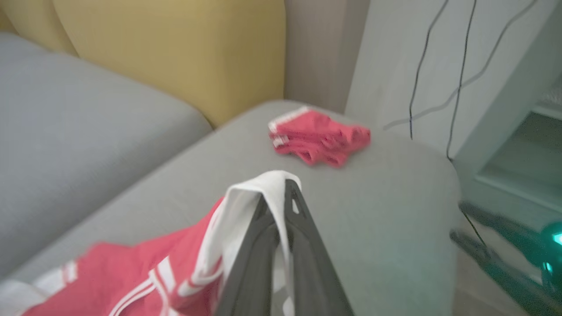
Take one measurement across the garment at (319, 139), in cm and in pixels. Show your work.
Physical size ≈ 17.2 cm
Edge pixels: (269, 122), (352, 151)
Size in pixels = √((352 − 269)² + (151 − 122)²) = 88 px
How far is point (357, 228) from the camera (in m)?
0.313
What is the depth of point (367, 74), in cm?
91.1
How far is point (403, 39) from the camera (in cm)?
77.8
